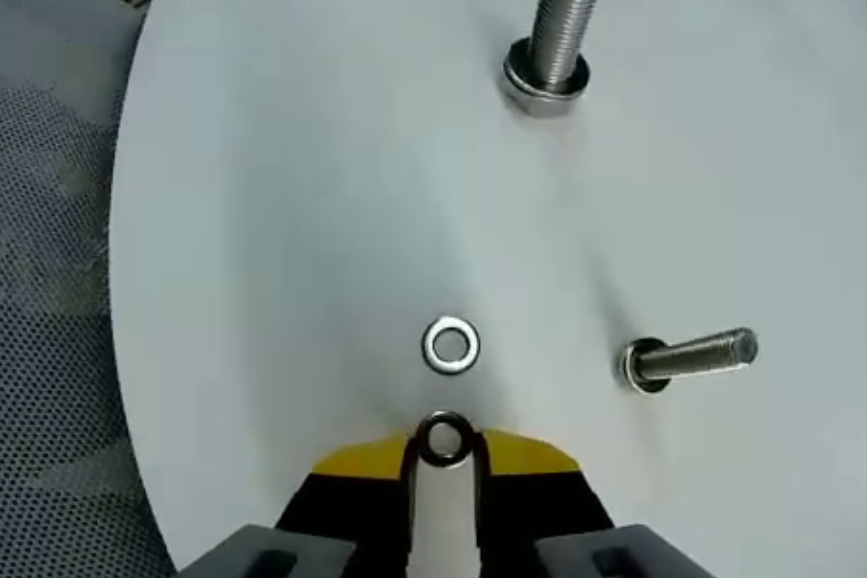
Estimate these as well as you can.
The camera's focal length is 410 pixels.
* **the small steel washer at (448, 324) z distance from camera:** 134 mm
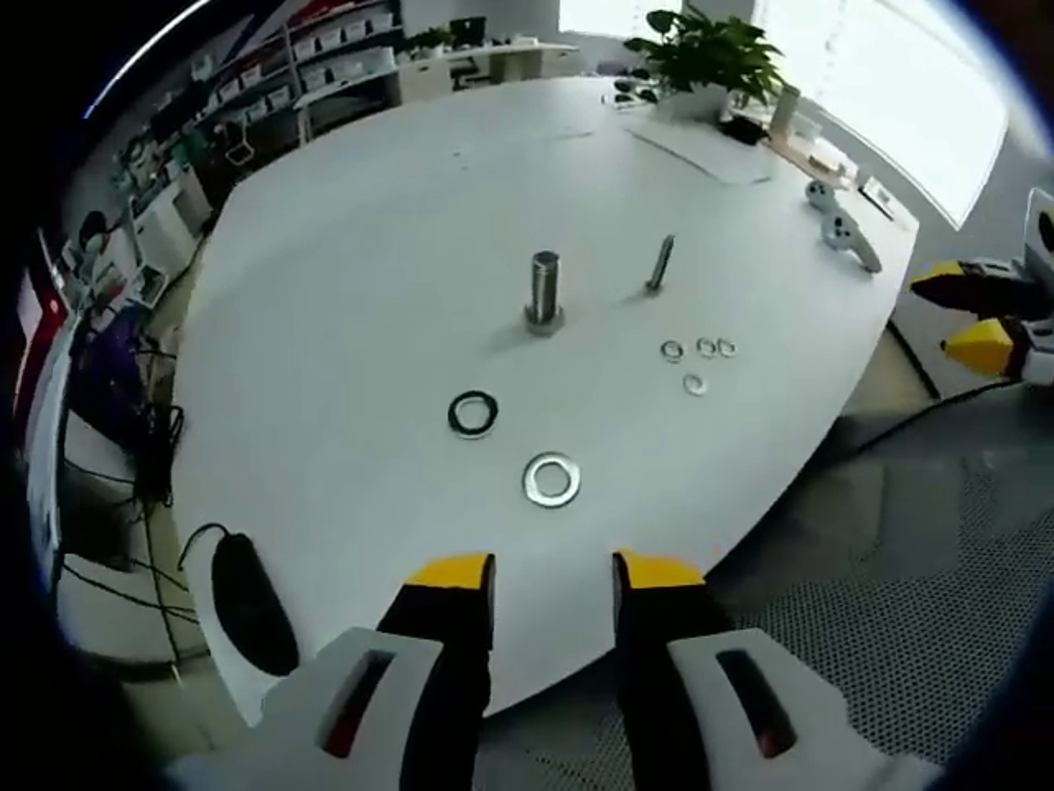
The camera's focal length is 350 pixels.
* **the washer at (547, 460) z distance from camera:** 223 mm
